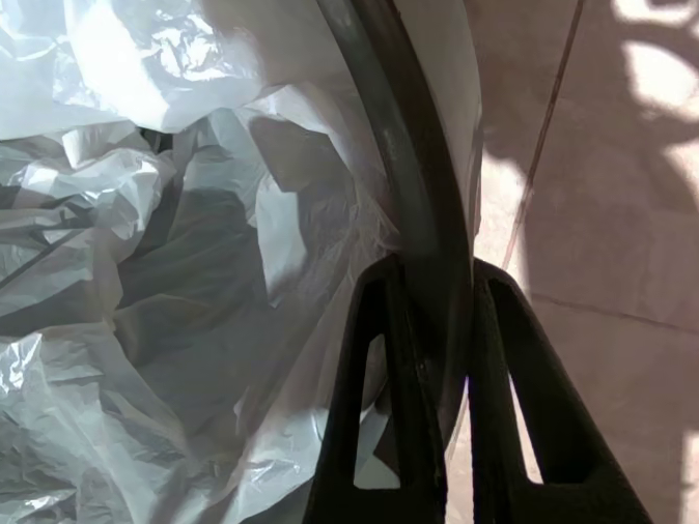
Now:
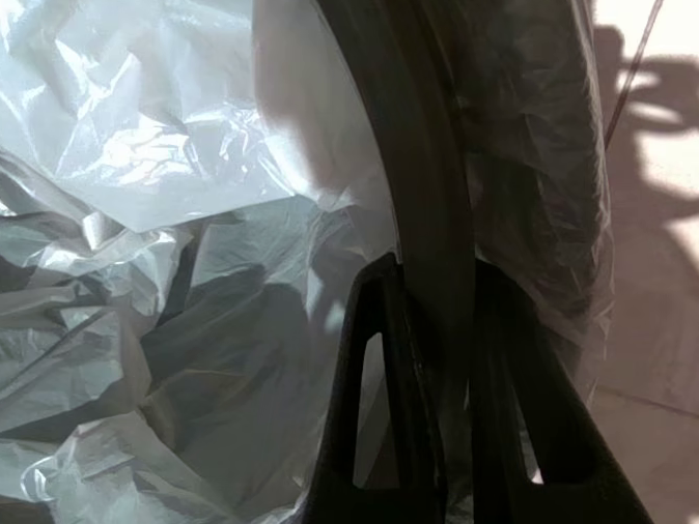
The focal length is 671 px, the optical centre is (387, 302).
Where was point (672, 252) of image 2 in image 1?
[636, 162]
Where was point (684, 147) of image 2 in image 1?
[644, 56]
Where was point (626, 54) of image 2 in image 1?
out of view
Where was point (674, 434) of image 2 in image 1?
[651, 345]
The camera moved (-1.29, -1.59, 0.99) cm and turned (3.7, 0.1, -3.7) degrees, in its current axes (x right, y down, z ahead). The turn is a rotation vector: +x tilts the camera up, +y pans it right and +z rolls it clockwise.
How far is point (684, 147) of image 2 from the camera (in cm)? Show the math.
Match in image 1: (644, 56)
Lens distortion: small
With the camera's turn undone = (644, 56) rotated by (-3.7, -0.1, 3.7) degrees = (651, 121)
Disparity in x = 651 - 684 = -33 px
Pixels from centre = 651 - 387 = 264 px
Depth = (focal length * move right - pixels from centre * move ahead) / disparity = (671 * (-1.29) - 264 * 0.99) / (-33) = (-865.59 - 261.36) / (-33) = -1126.95 / (-33) = 34.1 cm
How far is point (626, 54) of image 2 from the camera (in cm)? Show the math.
Match in image 1: out of view, so can't triangulate
Depth by eye: about 32.1 cm
